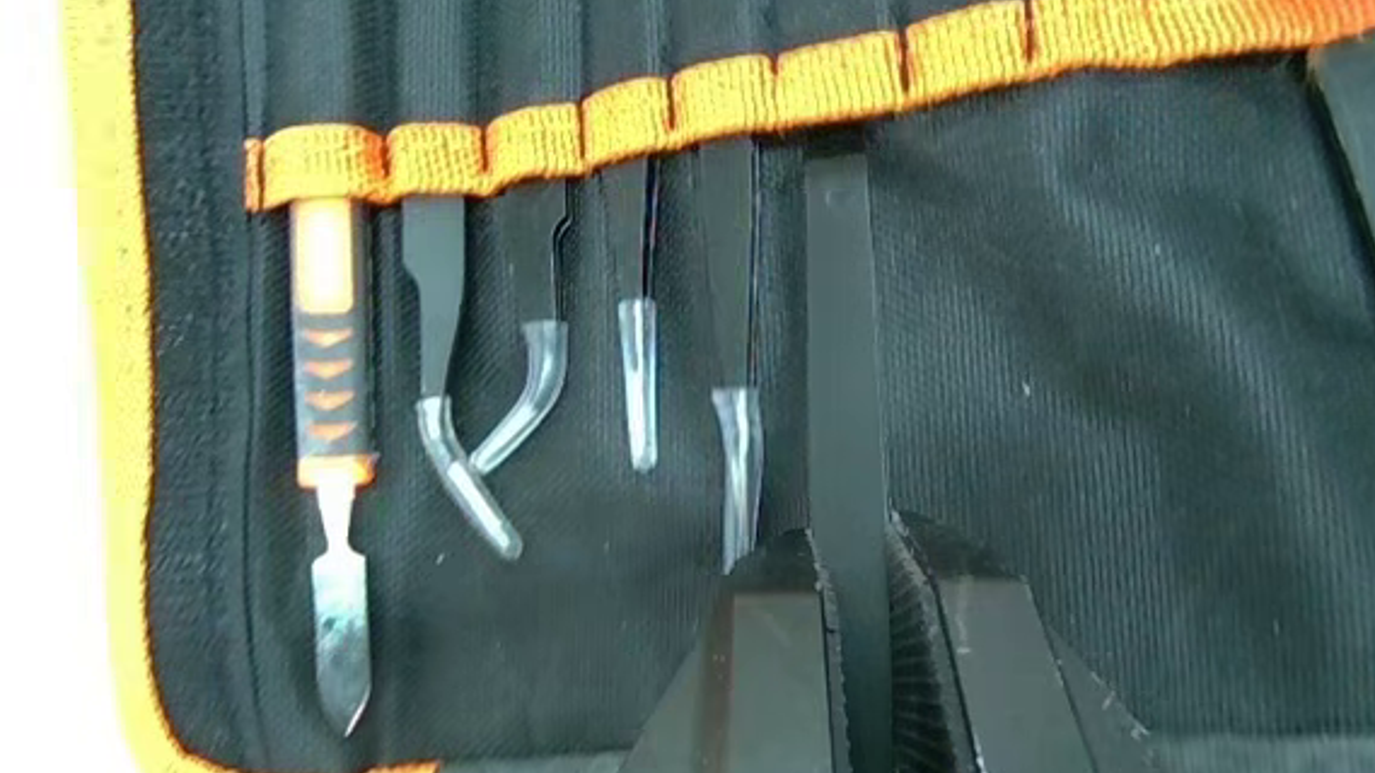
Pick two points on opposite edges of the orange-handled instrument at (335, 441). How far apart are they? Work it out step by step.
Actual size ≈ 7.9 cm
Opposite edges: (326, 199), (346, 735)
Size in the image = sqrt((346 - 326)^2 + (735 - 199)^2) = 536 px
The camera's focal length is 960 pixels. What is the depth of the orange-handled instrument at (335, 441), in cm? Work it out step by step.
Distance from the camera = focal length * actual size / size in the image = 960 * 7.9 / 536 = 14.1 cm
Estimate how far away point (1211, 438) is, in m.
0.117
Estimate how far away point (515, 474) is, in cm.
14.1
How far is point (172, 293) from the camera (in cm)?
14.4
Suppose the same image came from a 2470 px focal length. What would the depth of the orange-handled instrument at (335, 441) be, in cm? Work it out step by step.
Distance from the camera = focal length * actual size / size in the image = 2470 * 7.9 / 536 = 36.4 cm
